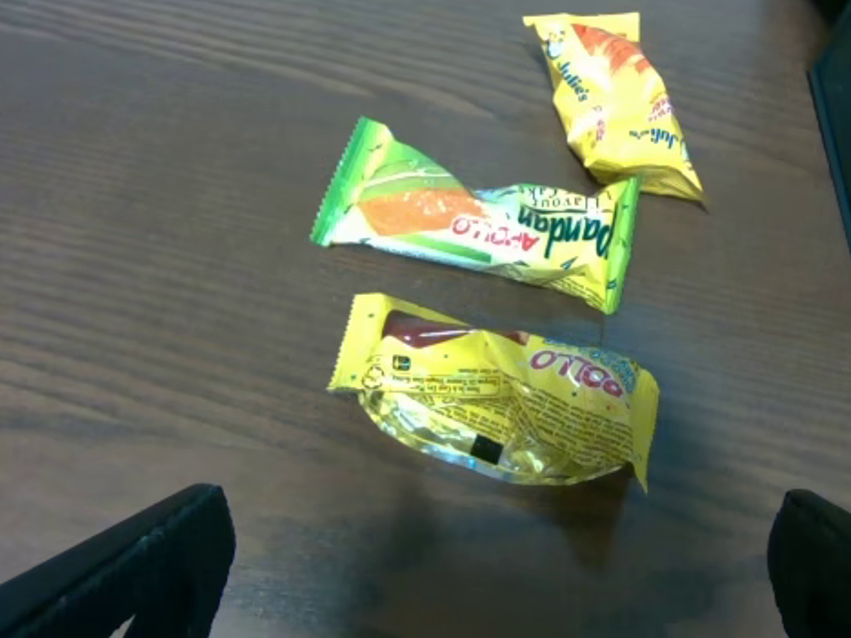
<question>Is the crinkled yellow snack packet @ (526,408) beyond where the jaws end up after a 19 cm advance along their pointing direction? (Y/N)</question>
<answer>N.</answer>
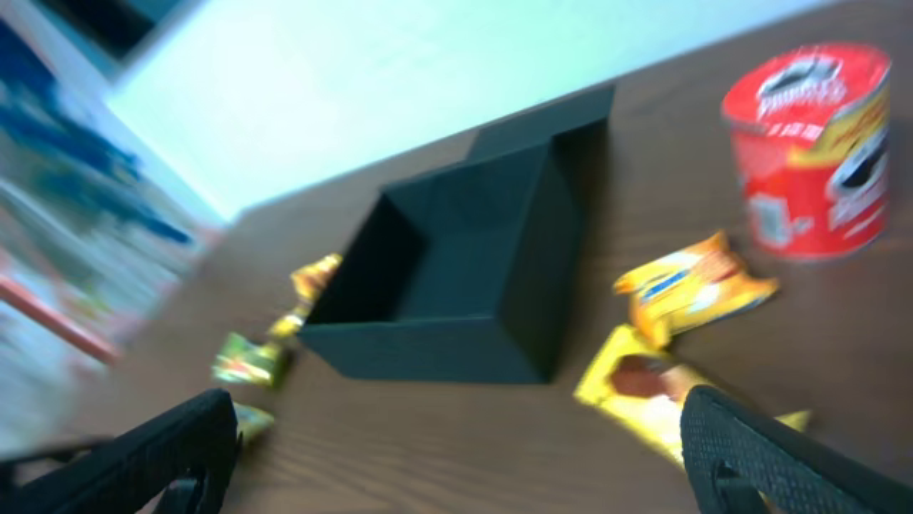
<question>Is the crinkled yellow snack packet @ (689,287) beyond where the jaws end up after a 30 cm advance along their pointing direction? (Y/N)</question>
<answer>N.</answer>
